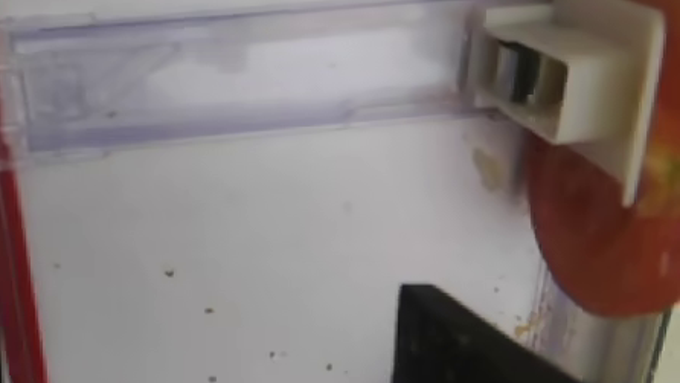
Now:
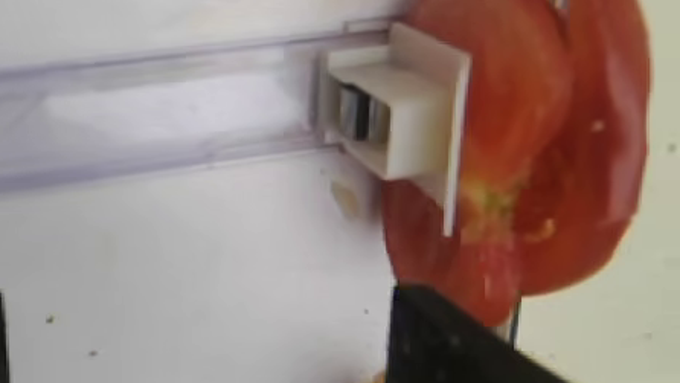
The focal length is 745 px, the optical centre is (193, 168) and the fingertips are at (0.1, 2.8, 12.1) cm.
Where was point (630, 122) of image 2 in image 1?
out of view
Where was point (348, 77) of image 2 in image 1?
[509, 34]
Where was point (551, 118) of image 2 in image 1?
out of view
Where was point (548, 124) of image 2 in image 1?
out of view
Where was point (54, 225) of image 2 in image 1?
[181, 177]
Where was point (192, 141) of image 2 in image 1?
[331, 99]
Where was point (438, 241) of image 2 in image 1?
[603, 215]
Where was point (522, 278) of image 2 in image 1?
out of view
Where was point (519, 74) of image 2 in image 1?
out of view
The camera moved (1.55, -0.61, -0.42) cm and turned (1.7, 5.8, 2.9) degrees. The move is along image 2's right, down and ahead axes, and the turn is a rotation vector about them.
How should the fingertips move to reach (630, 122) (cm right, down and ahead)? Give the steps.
Same point in image 1: out of view, so can't triangulate
Depth: about 15.4 cm
Right of the camera = (x - centre x) * depth / focal length = (630 - 193) * 15.4 / 745 = 9.0 cm
Down from the camera = (y - centre y) * depth / focal length = (122 - 168) * 15.4 / 745 = -1.0 cm
From the fingertips = (right, down, depth) - fingertips = (9.0, -1.0, 15.4) - (0.1, 2.8, 12.1) = (8.9, -3.8, 3.3) cm
Between the fingers? no
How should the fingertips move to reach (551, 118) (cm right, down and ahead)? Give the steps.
Same point in image 1: out of view, so can't triangulate
Depth: about 15.8 cm
Right of the camera = (x - centre x) * depth / focal length = (551 - 193) * 15.8 / 745 = 7.6 cm
Down from the camera = (y - centre y) * depth / focal length = (118 - 168) * 15.8 / 745 = -1.1 cm
From the fingertips = (right, down, depth) - fingertips = (7.6, -1.1, 15.8) - (0.1, 2.8, 12.1) = (7.5, -3.9, 3.7) cm
Between the fingers? no
